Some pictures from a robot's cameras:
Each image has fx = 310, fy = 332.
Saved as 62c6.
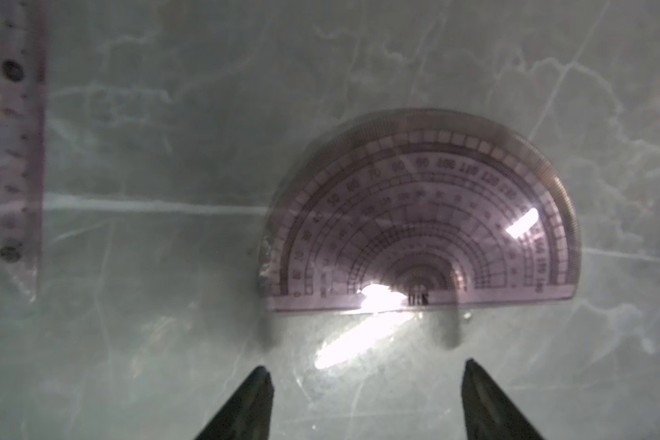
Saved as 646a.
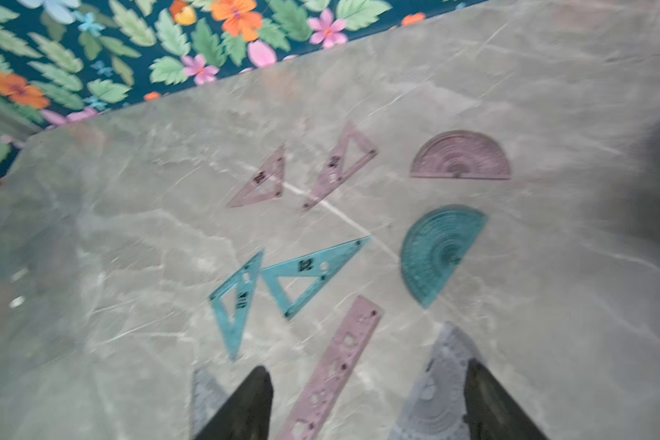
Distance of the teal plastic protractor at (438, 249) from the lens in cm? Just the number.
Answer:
29.2
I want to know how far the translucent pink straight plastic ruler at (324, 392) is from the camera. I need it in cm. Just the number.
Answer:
26.7
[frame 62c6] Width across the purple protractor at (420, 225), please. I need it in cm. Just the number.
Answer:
5.7
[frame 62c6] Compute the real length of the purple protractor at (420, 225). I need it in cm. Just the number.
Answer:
8.8
